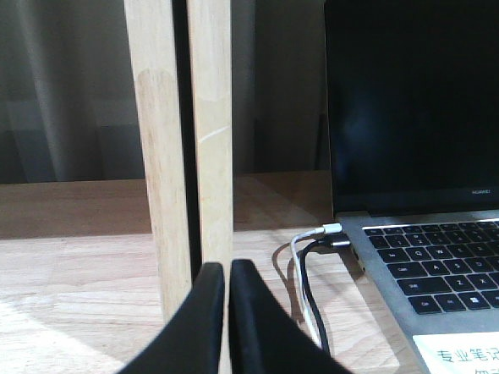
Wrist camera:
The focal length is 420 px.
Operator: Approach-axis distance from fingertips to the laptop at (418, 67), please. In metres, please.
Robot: 0.324 m.
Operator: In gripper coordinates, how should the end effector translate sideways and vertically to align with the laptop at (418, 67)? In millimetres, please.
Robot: 193 mm right / 28 mm up.
